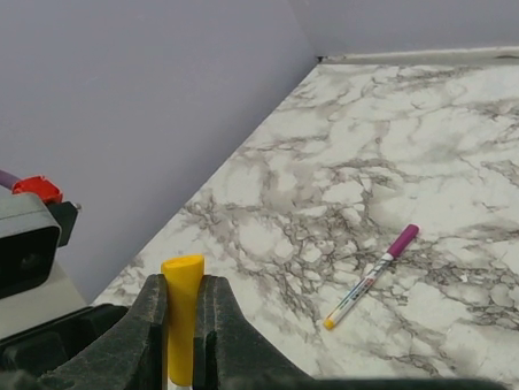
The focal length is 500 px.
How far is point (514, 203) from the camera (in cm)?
48.1
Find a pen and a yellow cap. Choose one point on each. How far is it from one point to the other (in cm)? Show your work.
Pen: at (407, 237), depth: about 51.3 cm
Yellow cap: at (183, 269), depth: about 13.5 cm
Gap across the image: about 20.9 cm
Depth gap = 51.3 - 13.5 = 37.8 cm
Total distance = sqrt(gap across the image^2 + depth gap^2) = sqrt(20.9^2 + 37.8^2) = 43.2 cm
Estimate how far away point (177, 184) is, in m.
0.84
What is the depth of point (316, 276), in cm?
55.6
